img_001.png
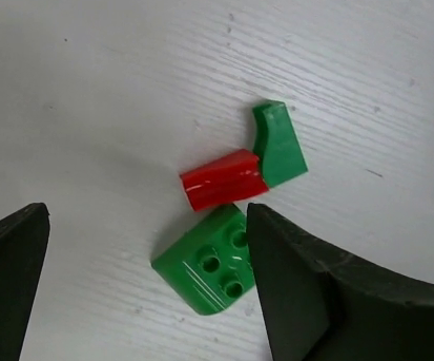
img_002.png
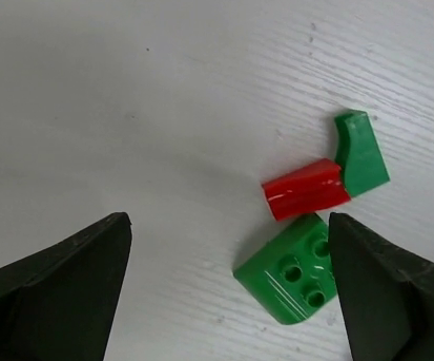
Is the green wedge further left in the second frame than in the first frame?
no
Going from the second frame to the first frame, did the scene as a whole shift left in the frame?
yes
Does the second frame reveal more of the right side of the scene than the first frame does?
no
